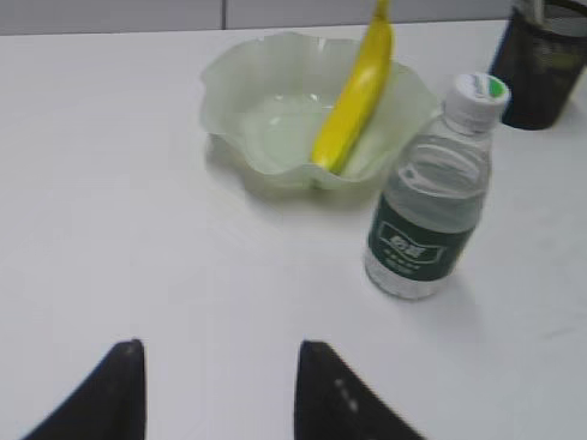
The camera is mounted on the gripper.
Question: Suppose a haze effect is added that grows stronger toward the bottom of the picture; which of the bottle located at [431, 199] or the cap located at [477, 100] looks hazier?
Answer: the bottle

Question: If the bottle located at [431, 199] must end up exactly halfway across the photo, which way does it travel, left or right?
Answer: left

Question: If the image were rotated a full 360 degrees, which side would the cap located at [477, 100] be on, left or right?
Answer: right

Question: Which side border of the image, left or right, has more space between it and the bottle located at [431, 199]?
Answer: left

